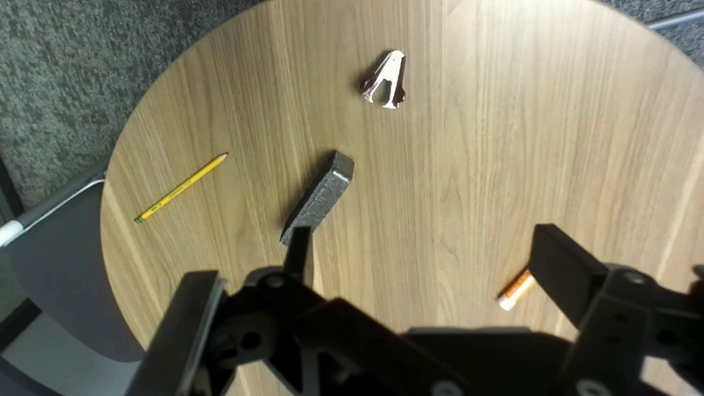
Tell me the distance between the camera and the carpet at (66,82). 1.138m
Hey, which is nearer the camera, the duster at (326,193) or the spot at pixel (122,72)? the duster at (326,193)
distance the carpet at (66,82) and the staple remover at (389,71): 1.128m
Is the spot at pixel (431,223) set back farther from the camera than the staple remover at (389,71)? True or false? true
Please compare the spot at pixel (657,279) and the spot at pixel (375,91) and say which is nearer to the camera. the spot at pixel (375,91)
